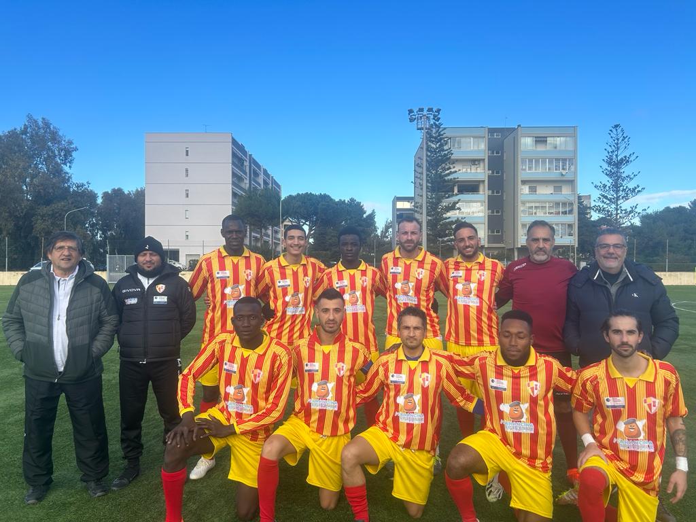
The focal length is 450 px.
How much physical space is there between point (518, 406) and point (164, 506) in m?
2.58

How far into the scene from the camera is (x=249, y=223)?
158 ft

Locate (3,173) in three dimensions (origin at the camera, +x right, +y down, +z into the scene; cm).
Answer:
(-3087, -782, 4006)

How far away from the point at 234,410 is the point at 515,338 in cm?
207

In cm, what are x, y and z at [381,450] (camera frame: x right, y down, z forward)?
(23, 132, 312)

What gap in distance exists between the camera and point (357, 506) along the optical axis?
2.93 metres

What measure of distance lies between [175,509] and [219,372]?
0.93 meters

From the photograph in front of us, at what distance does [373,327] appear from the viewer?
434 centimetres

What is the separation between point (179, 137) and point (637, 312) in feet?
180

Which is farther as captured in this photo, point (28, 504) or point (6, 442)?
point (6, 442)

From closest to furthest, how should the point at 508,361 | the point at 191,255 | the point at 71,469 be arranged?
1. the point at 508,361
2. the point at 71,469
3. the point at 191,255

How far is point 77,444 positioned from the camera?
11.3ft

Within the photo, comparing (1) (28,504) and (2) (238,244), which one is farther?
(2) (238,244)

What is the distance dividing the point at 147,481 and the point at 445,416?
10.6 ft

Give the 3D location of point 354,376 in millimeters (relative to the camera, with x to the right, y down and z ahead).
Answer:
(50, 887, 3445)

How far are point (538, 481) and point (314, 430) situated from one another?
5.10ft

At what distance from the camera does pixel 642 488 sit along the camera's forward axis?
2.69m

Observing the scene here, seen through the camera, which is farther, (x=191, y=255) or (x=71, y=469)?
(x=191, y=255)

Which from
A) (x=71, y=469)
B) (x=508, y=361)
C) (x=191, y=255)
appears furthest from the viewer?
(x=191, y=255)

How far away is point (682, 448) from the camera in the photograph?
2.68 metres

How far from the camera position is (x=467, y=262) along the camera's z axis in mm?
4262

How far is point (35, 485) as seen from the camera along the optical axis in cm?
330

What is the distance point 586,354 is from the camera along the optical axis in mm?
3480
